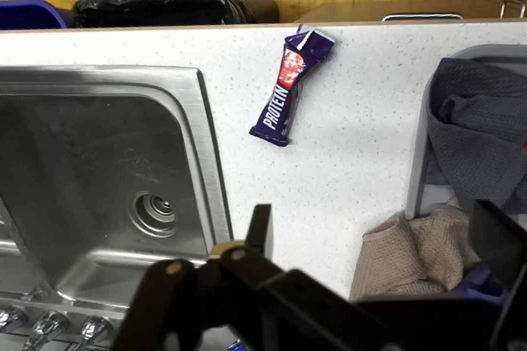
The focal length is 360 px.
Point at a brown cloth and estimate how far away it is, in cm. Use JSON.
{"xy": [415, 256], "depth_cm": 44.2}
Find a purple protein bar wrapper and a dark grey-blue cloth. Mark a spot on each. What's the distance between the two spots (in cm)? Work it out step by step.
Purple protein bar wrapper: pixel (309, 45), depth ≈ 38.2 cm
Dark grey-blue cloth: pixel (495, 109), depth ≈ 36.5 cm
Gap in the image plane ≈ 19.9 cm
Depth gap = 38.2 - 36.5 = 1.7 cm
Total distance = √(gap in the image plane² + depth gap²) = √(19.9² + 1.7²) = 20.0 cm
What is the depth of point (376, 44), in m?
0.39
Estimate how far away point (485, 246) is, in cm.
14.7
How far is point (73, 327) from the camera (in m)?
0.74
